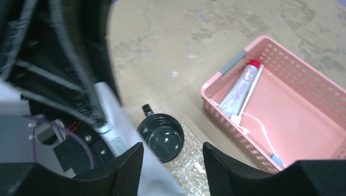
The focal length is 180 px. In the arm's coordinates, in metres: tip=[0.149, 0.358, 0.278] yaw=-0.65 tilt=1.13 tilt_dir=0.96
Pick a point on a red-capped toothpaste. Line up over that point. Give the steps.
Red-capped toothpaste: pixel (241, 87)
Spot straight below the gripper: (182, 162)
Error right in the image ≈ 0.141 m
Error up in the image ≈ 0.162 m
Image right, in the arm's axes = (cos(yaw), sin(yaw)) = (cos(-0.65), sin(-0.65)) = (0.796, -0.605)
Image up, in the arm's axes = (-sin(yaw), cos(yaw)) = (0.605, 0.796)
Move = error right * image right + error up * image up = 0.141 * (0.796, -0.605) + 0.162 * (0.605, 0.796) = (0.210, 0.044) m
Target = tip + move = (0.149, 0.358) + (0.210, 0.044) = (0.359, 0.402) m
Length of the move = sqrt(0.210^2 + 0.044^2) = 0.215 m
Lined up before moving (within 0.02 m)? 0.215 >= 0.02, so no
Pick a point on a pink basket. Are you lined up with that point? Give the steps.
Pink basket: pixel (294, 78)
Spot straight below the gripper: (182, 162)
Error right in the image ≈ 0.261 m
Error up in the image ≈ 0.179 m
Image right, in the arm's axes = (cos(yaw), sin(yaw)) = (cos(-0.65), sin(-0.65)) = (0.796, -0.605)
Image up, in the arm's axes = (-sin(yaw), cos(yaw)) = (0.605, 0.796)
Move = error right * image right + error up * image up = 0.261 * (0.796, -0.605) + 0.179 * (0.605, 0.796) = (0.316, -0.015) m
Target = tip + move = (0.149, 0.358) + (0.316, -0.015) = (0.465, 0.343) m
Length of the move = sqrt(0.316^2 + (-0.015)^2) = 0.316 m
Lined up (within 0.02 m)? 0.316 >= 0.02, so no
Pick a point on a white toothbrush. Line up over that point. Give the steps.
White toothbrush: pixel (252, 89)
Spot straight below the gripper: (182, 162)
Error right in the image ≈ 0.169 m
Error up in the image ≈ 0.160 m
Image right, in the arm's axes = (cos(yaw), sin(yaw)) = (cos(-0.65), sin(-0.65)) = (0.796, -0.605)
Image up, in the arm's axes = (-sin(yaw), cos(yaw)) = (0.605, 0.796)
Move = error right * image right + error up * image up = 0.169 * (0.796, -0.605) + 0.160 * (0.605, 0.796) = (0.231, 0.025) m
Target = tip + move = (0.149, 0.358) + (0.231, 0.025) = (0.380, 0.383) m
Length of the move = sqrt(0.231^2 + 0.025^2) = 0.232 m
Lined up before moving (within 0.02 m)? 0.232 >= 0.02, so no
